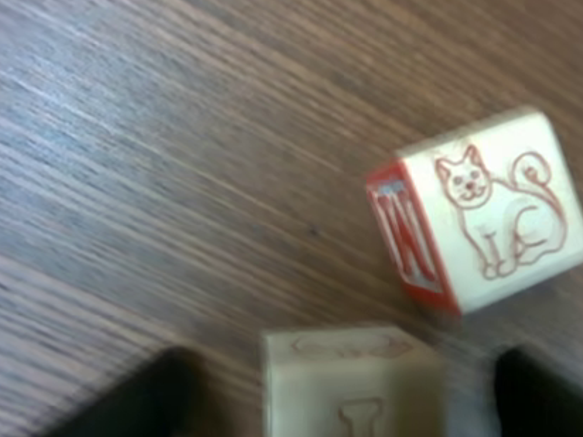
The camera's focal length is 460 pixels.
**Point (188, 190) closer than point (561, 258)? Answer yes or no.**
No

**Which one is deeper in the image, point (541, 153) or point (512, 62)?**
Point (512, 62)

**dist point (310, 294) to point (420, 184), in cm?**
4.1 cm

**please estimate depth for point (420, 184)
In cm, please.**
8.1 cm

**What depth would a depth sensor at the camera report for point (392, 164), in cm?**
8.5 cm

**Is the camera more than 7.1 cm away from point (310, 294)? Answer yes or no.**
Yes

